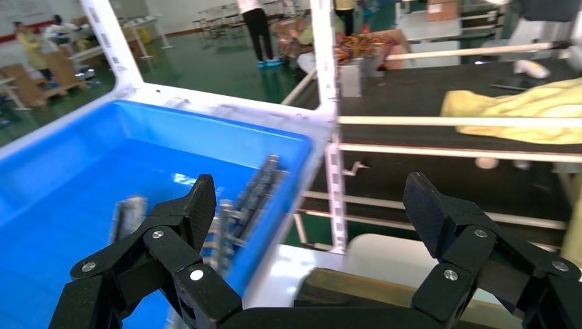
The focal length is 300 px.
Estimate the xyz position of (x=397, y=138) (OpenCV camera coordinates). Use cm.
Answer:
(36.2, -10.3, 101.9)

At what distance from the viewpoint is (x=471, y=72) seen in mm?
1300

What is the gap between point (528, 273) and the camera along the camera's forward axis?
0.305ft

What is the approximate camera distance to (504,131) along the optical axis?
0.892 metres

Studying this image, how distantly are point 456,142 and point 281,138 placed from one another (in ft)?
2.496

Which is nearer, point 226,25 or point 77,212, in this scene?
point 77,212

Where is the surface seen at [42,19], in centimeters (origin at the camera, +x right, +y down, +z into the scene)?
(-360.4, -215.6, 429.1)

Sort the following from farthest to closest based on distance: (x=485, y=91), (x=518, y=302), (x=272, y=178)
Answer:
1. (x=485, y=91)
2. (x=272, y=178)
3. (x=518, y=302)

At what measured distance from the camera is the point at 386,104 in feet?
4.004

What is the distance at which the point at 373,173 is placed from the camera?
1.446 metres

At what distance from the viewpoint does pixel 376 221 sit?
123.9 centimetres

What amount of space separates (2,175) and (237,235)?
1.044ft

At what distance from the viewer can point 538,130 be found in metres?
0.852

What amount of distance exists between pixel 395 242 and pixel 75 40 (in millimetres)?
5371

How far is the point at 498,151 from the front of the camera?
35.40 inches

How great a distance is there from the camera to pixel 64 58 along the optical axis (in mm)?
4207

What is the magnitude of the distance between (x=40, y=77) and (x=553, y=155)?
560.2 centimetres

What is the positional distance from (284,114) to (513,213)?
1.041 m

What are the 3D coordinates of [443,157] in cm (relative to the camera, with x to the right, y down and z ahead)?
(73.7, -4.9, 145.0)

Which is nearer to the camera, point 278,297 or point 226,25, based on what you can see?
point 278,297

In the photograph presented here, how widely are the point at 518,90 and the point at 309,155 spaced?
114.3 cm

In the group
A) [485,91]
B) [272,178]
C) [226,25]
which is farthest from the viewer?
[226,25]

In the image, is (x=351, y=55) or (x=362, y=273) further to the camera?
(x=351, y=55)
